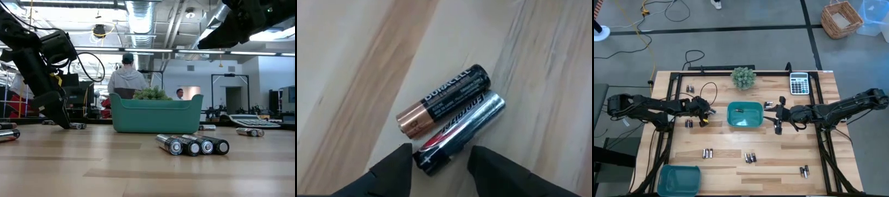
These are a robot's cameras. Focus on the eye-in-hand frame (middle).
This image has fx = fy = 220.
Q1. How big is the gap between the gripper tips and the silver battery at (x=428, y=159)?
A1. I estimate 1.2 cm.

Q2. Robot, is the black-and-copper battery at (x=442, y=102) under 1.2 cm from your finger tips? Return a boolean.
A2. False

